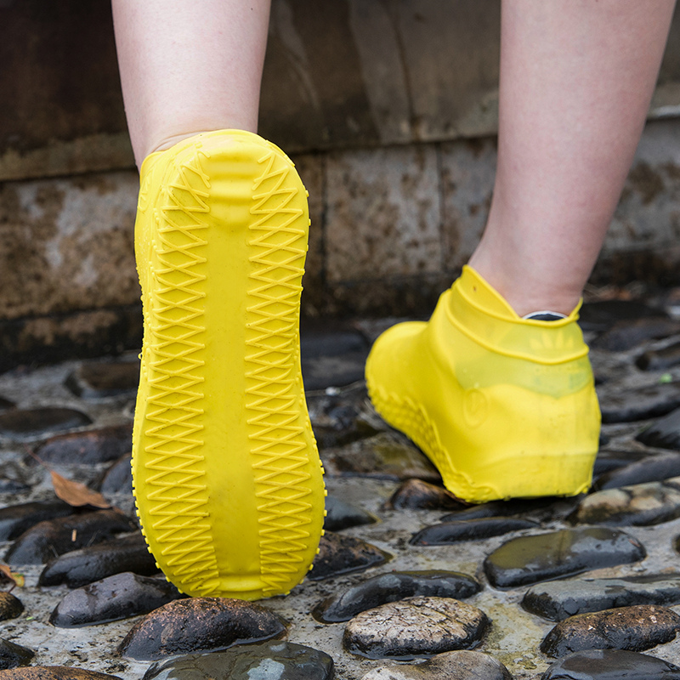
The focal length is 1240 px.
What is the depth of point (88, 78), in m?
1.090
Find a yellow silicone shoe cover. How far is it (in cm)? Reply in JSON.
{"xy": [224, 368], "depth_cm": 65.7}
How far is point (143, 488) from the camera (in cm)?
66.5
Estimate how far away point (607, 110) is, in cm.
76.4
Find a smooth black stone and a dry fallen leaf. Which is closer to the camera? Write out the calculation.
Smooth black stone: pixel (394, 592), depth: about 69.0 cm
Dry fallen leaf: pixel (76, 492), depth: about 83.6 cm
Comparison: 69.0 < 83.6
Closer: smooth black stone
